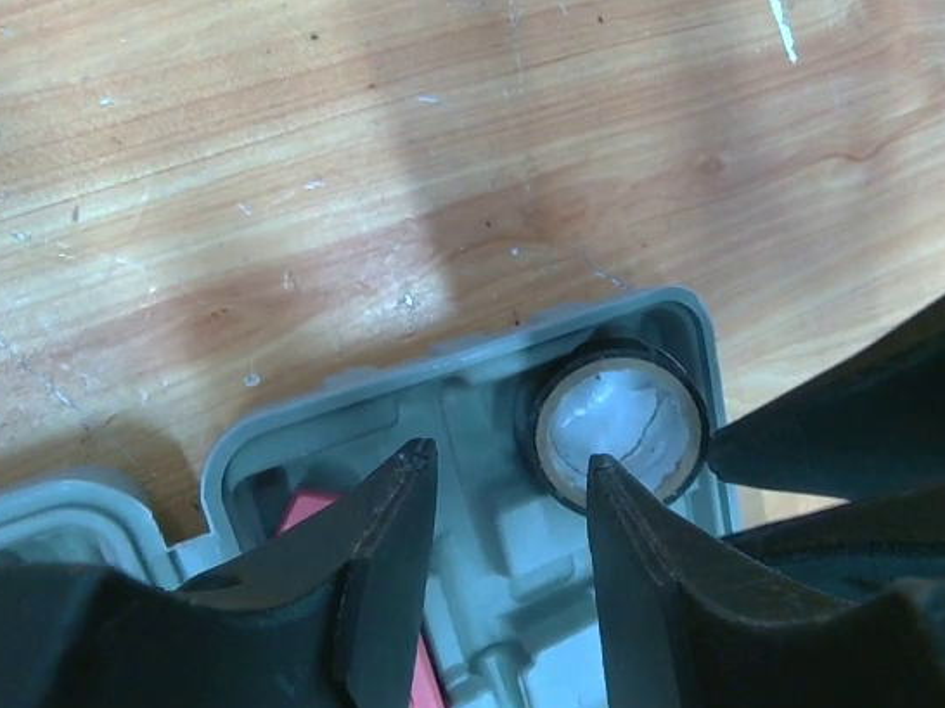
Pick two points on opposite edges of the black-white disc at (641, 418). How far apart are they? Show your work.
Physical size ≈ 4.2 cm
Edge pixels: (530, 434), (705, 410)
Size in the image = √((705 - 530)² + (434 - 410)²) = 177 px
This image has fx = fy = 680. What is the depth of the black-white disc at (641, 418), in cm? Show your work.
Depth = focal length × physical size / size in the image = 680 × 4.2 / 177 = 16.1 cm
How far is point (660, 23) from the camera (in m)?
0.174
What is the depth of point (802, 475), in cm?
14.7
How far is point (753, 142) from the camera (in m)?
0.192
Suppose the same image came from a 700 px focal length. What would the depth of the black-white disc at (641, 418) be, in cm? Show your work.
Depth = focal length × physical size / size in the image = 700 × 4.2 / 177 = 16.6 cm
